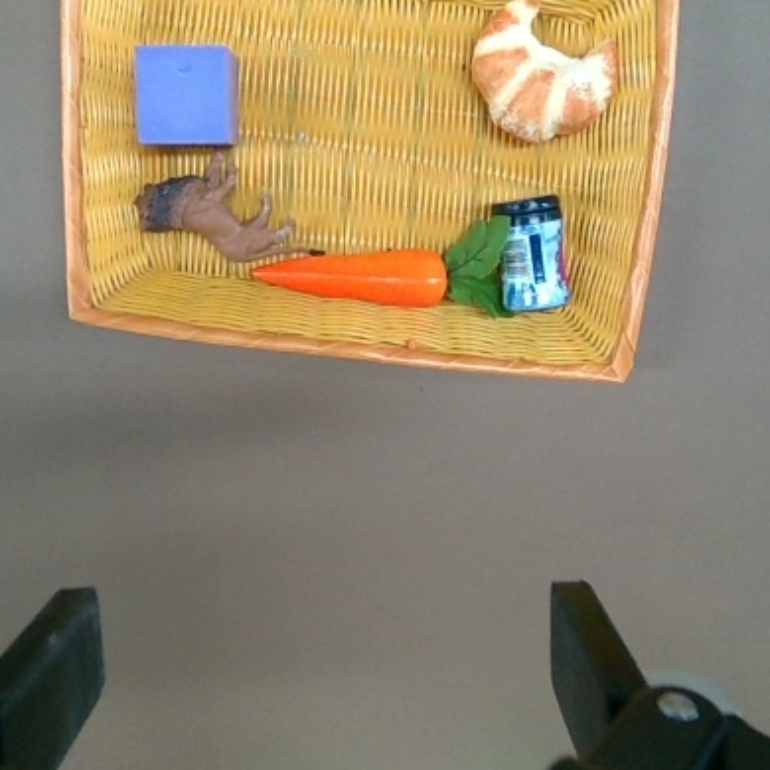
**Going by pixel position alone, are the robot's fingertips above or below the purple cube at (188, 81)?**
Below.

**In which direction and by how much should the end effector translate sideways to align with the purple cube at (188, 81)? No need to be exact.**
Left 110 mm.

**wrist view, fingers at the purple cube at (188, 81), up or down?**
Up.

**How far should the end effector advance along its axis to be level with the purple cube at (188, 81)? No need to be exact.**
354 mm.

